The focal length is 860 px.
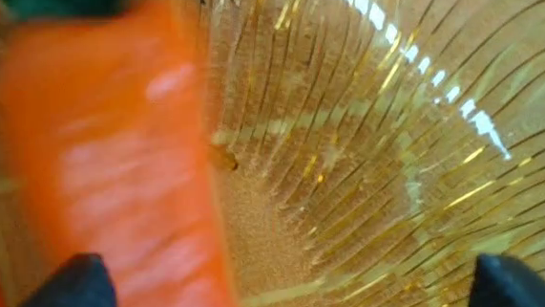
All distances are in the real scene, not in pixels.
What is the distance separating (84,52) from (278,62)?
0.159 feet

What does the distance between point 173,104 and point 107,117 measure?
1.2 cm

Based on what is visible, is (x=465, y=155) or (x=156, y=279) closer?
(x=156, y=279)

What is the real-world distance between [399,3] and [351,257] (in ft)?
0.20

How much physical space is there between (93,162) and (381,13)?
67 mm

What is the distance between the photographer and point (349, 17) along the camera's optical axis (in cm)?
17.7

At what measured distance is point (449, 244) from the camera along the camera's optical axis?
0.20 meters

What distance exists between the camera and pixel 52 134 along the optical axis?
14.8 centimetres

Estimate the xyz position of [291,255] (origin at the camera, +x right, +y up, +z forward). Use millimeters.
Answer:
(4, -23, 198)

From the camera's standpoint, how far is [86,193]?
148 millimetres

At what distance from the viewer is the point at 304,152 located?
0.19 m

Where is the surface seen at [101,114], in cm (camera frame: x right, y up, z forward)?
(-2.9, 0.7, 14.8)

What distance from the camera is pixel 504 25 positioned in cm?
17.0

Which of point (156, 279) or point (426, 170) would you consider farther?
point (426, 170)

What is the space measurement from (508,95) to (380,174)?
0.111ft

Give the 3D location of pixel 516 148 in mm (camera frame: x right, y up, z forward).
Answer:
(52, 1, 183)

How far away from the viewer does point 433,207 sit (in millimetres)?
194

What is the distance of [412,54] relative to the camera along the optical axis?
0.589 feet

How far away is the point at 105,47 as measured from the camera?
14.9 centimetres
